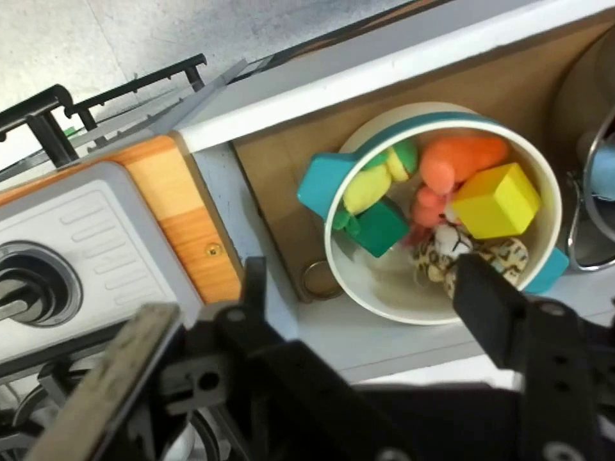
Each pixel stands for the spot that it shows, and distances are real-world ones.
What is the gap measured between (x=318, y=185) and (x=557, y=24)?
0.13 metres

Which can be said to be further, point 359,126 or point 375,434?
point 359,126

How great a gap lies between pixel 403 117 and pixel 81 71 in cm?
66.6

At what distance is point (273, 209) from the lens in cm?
31.6

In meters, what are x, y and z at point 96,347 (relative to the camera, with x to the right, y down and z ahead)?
(-0.106, 0.059, 0.232)

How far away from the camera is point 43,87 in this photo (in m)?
0.76

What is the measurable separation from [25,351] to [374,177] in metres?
0.21

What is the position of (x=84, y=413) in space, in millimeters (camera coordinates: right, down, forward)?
(-40, 33, 83)

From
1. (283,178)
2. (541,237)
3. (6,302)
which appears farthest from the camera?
(283,178)

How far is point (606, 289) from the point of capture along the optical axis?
0.28 m

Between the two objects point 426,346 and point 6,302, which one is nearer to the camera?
point 6,302

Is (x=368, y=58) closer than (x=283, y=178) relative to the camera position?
Yes

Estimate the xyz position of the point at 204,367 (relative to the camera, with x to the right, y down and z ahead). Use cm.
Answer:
(-2.3, 3.1, 10.4)

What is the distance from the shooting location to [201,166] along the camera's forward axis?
0.761ft

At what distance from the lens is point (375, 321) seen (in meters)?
0.31

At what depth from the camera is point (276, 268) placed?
0.32m

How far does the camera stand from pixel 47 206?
0.21 metres

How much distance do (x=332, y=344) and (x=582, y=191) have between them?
0.17 metres

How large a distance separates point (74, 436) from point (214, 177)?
0.597 ft

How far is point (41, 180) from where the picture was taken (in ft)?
0.72

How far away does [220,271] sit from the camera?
23.8 centimetres

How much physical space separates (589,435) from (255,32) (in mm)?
731

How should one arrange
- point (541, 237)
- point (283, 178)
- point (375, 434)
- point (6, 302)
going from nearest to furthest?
1. point (375, 434)
2. point (6, 302)
3. point (541, 237)
4. point (283, 178)
